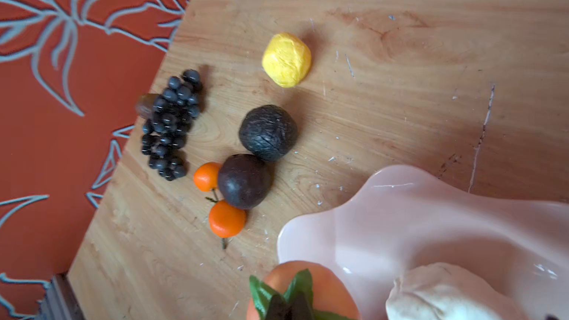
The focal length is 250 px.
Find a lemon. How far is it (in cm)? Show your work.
Position in the image: (288, 54)
Edge pixels: (266, 48), (307, 72)
Apparent span = √((307 − 266)² + (72 − 48)²) = 48 px
Real span ≈ 5.3 cm
Depth = focal length × real span ÷ apparent span = 250 × 5.3 ÷ 48 = 27.6 cm
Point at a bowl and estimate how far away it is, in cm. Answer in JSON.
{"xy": [548, 252], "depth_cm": 14.4}
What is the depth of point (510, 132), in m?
0.203
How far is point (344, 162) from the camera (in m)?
0.269
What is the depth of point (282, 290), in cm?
10.8
